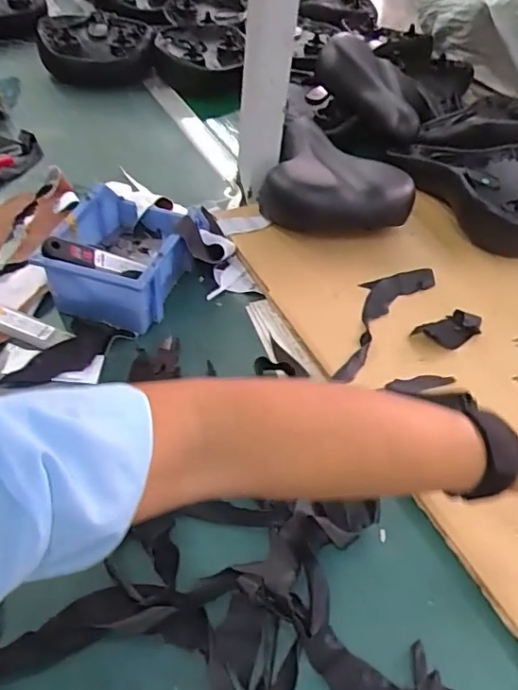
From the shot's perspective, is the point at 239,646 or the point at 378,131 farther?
the point at 378,131

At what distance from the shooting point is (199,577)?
16.44 inches

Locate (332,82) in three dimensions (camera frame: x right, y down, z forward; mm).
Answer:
(118, -423, 888)

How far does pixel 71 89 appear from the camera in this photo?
37.51 inches

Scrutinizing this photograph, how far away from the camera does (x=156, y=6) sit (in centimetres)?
117.4

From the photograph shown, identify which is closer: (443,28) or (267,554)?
(267,554)

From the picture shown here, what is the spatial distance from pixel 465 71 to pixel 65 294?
85.5cm

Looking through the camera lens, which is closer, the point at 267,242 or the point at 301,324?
the point at 301,324

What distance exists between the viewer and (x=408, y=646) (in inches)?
15.65

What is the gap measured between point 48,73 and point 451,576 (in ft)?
3.206

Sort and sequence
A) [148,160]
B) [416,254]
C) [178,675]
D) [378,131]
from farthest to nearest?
[148,160] → [378,131] → [416,254] → [178,675]

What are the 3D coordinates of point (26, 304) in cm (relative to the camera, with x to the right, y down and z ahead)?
(-24.3, -4.2, 57.8)

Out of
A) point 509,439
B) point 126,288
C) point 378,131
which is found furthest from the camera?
point 378,131

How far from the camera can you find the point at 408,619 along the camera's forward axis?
1.347 ft

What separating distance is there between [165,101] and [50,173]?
33.7 centimetres

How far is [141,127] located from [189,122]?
0.353 feet

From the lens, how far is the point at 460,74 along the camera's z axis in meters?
1.014

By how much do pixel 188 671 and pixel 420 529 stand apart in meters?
0.208

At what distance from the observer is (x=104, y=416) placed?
0.839 ft

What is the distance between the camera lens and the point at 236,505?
17.62 inches

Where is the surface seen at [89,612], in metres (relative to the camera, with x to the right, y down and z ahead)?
(-0.121, 0.190, 0.392)

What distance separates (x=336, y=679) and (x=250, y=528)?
0.393 ft

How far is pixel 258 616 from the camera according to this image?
39.7 cm
